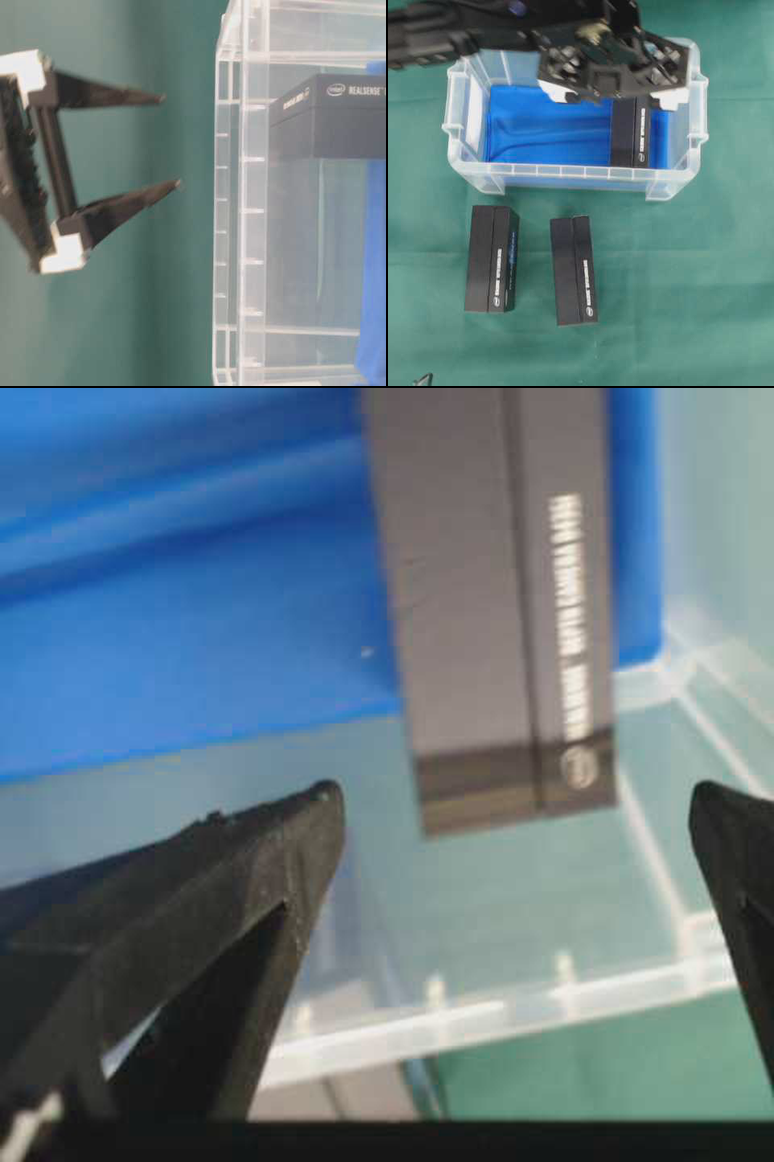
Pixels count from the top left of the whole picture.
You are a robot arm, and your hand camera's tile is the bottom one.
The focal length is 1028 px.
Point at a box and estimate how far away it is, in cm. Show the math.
Location: (502, 599)
Edge pixels: (388, 612), (609, 607)
Size in the image = sqrt((609 - 388)^2 + (612 - 607)^2) = 221 px
Physical size ≈ 5.1 cm
Distance from the camera = focal length * physical size / size in the image = 1028 * 5.1 / 221 = 23.7 cm
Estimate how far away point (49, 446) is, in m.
0.284
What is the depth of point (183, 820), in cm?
36.7
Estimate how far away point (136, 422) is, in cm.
28.2
